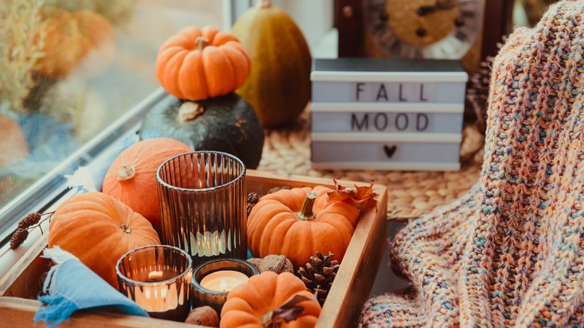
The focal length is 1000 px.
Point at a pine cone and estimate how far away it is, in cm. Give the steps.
Position in the image: (320, 275)
Opposite edges: (320, 305), (323, 255)
Size in the image = sqrt((323 - 320)**2 + (305 - 255)**2) = 50 px
True size ~ 5.2 cm
Depth = focal length * true size / size in the image = 1000 * 5.2 / 50 = 104.0 cm
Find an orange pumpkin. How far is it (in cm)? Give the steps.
Position in the image: (301, 225)
Opposite edges: (247, 228), (358, 220)
Size in the image = sqrt((358 - 247)**2 + (228 - 220)**2) = 111 px
True size ~ 12.3 cm
Depth = focal length * true size / size in the image = 1000 * 12.3 / 111 = 110.8 cm
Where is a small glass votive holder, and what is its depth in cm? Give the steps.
Position in the image: (204, 205)
Opposite edges: (191, 153), (216, 257)
Size in the image = sqrt((216 - 191)**2 + (257 - 153)**2) = 107 px
True size ~ 11.6 cm
Depth = focal length * true size / size in the image = 1000 * 11.6 / 107 = 108.4 cm
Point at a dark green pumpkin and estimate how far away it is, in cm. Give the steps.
Position in the image: (210, 126)
Opposite edges: (147, 116), (262, 135)
Size in the image = sqrt((262 - 147)**2 + (135 - 116)**2) = 117 px
True size ~ 15.6 cm
Depth = focal length * true size / size in the image = 1000 * 15.6 / 117 = 133.3 cm
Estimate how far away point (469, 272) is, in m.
1.00
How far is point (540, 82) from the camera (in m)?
0.99
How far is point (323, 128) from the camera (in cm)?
140.7
